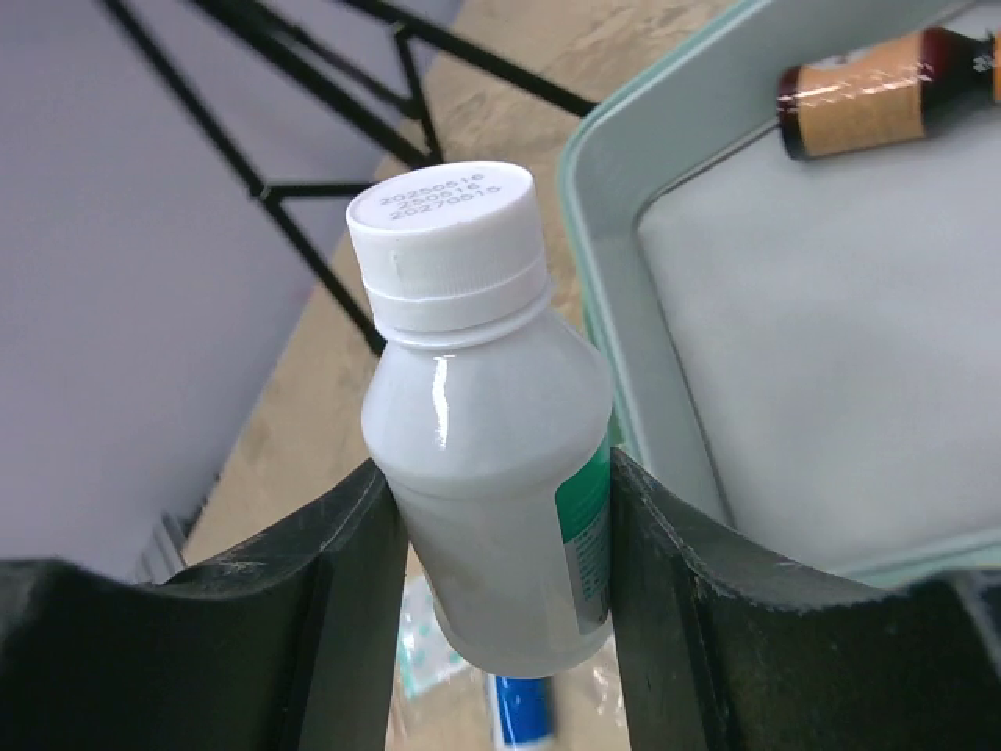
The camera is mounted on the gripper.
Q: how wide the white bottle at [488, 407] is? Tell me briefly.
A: Side to side, the width of the white bottle at [488, 407] is about 0.04 metres.
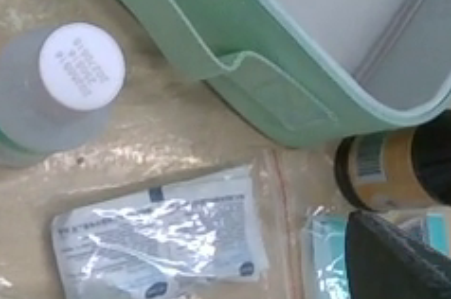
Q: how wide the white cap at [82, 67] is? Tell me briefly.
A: Side to side, the width of the white cap at [82, 67] is about 0.03 metres.
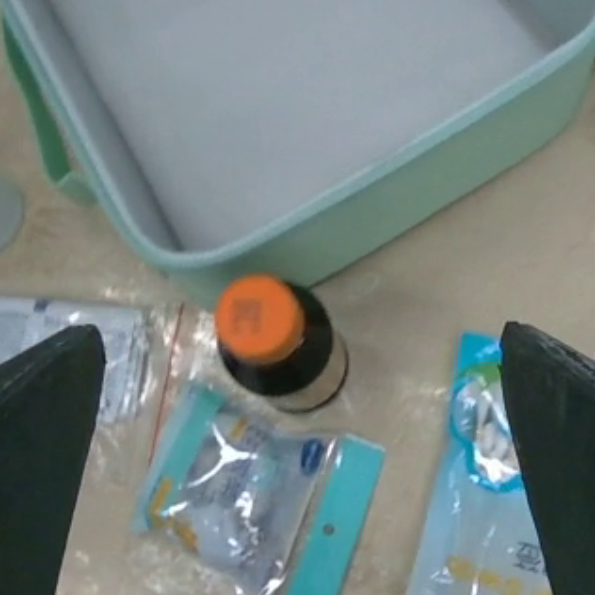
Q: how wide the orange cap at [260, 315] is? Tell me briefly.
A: Side to side, the width of the orange cap at [260, 315] is about 0.03 metres.
